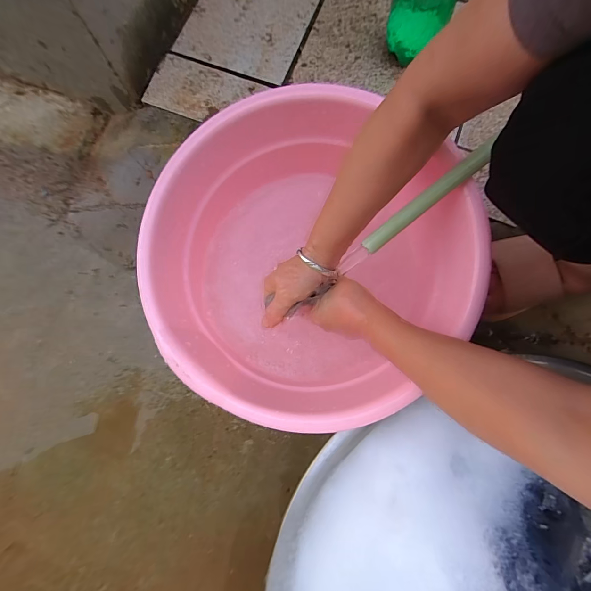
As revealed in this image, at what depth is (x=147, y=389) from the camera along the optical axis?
20.60 inches

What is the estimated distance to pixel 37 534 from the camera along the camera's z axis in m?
0.493

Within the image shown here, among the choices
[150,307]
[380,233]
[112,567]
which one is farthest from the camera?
[112,567]

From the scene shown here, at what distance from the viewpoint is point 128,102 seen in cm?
56.1

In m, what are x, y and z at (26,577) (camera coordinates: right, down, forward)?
(-0.405, 0.424, 0.479)

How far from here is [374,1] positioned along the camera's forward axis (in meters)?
0.598

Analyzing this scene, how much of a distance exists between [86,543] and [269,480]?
0.959 ft

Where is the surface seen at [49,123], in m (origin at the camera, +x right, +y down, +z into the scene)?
(-0.474, -0.331, 0.619)

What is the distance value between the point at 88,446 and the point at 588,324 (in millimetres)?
823

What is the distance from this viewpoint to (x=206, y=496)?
0.492 metres

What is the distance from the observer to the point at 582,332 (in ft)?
1.619

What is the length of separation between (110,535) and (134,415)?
0.578 feet

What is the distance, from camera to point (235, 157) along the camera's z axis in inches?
16.91

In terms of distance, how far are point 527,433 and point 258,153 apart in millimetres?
424

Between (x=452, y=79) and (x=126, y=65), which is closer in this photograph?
(x=452, y=79)

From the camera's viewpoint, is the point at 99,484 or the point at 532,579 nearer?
the point at 532,579

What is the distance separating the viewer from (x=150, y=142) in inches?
21.63

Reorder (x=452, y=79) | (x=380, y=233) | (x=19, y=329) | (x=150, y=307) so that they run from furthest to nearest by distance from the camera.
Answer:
(x=19, y=329), (x=150, y=307), (x=380, y=233), (x=452, y=79)

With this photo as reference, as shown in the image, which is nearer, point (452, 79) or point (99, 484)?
point (452, 79)

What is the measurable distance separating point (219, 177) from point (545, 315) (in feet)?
1.770

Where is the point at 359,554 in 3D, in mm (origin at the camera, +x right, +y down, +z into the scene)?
(67, 271, 327)

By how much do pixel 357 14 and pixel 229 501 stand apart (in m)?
0.875

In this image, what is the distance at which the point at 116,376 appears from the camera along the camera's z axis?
1.736 ft
